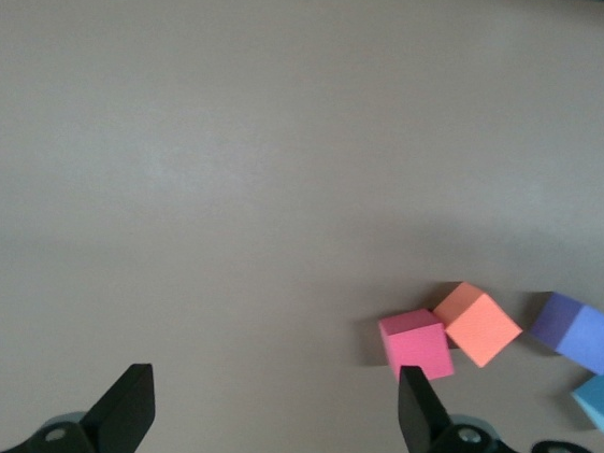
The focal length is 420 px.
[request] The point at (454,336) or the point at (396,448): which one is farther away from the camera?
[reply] the point at (396,448)
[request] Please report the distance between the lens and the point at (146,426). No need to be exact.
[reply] 15 cm
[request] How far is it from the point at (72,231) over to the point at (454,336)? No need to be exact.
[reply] 47 cm
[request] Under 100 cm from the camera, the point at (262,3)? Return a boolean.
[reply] true
